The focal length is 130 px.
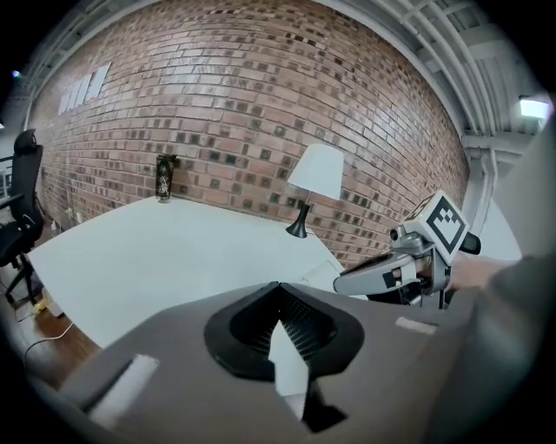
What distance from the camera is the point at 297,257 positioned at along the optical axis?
396 mm

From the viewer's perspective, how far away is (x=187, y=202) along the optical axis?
1.772 ft

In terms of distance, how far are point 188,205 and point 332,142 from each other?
74.0 cm

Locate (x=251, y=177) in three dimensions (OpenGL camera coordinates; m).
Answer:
(-0.122, 0.199, -0.580)

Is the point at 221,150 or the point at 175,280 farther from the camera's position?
the point at 221,150

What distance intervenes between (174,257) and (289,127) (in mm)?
648

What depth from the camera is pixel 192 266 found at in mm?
234

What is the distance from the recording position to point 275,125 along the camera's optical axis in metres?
0.514

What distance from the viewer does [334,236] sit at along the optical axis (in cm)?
74.5

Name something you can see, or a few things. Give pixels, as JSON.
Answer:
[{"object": "cup", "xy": [319, 274]}]

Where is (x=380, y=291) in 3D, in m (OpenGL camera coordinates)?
(0.113, -0.080, -0.113)

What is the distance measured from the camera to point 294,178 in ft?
1.499

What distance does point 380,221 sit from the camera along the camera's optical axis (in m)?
0.763

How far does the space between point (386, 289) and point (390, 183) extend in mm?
891

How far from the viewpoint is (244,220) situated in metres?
0.547

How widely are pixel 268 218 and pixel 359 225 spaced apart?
565 mm
